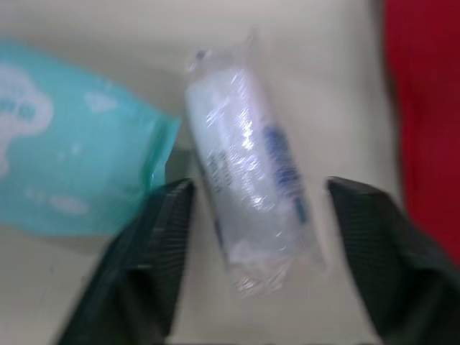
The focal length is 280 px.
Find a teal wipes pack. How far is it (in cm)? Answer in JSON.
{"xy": [85, 146], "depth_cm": 8.2}
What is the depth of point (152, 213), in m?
0.080
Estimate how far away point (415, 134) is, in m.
0.121
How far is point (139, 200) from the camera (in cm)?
8.5
